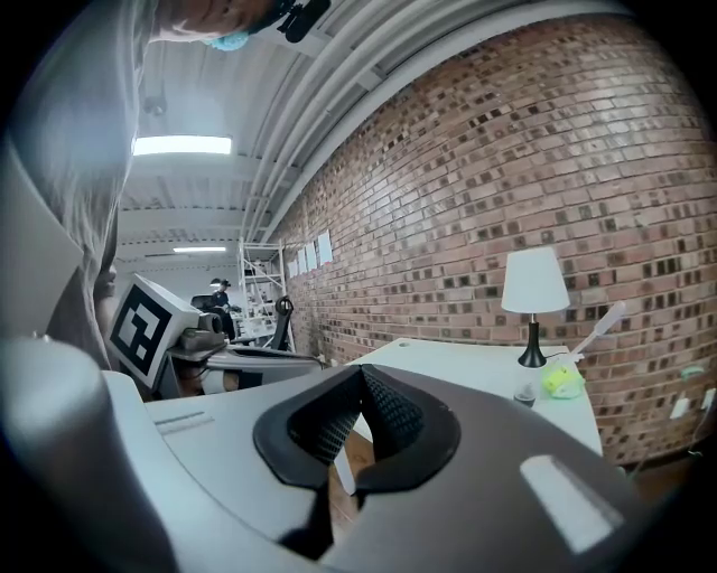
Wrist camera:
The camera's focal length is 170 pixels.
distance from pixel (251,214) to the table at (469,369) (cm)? I get 361.6 cm.
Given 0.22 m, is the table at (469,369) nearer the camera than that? no
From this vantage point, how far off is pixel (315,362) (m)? 0.144 m, roughly.
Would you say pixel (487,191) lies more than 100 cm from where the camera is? no
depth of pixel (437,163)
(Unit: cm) Approximately 70.5 cm.
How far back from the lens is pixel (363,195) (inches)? That's 43.7 in.
